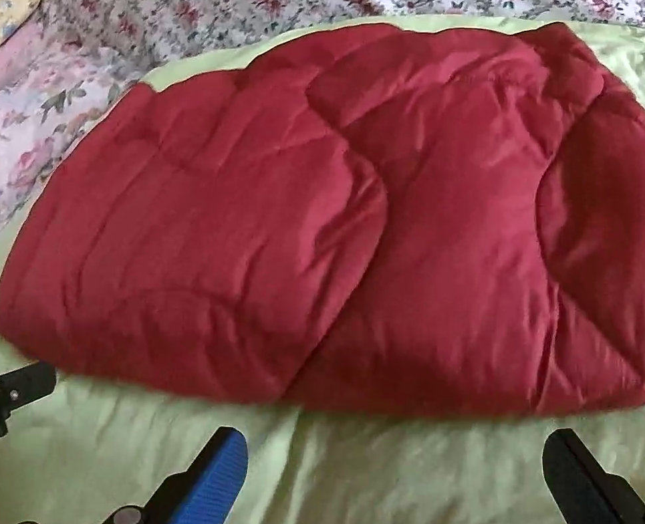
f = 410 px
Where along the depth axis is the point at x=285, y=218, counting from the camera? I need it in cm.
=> 17.3 cm from the camera.
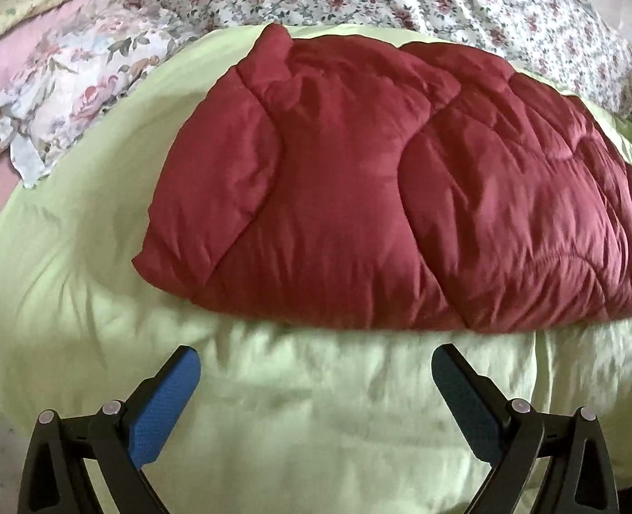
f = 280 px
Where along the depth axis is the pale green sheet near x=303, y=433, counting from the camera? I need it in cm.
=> 14.4 cm from the camera.
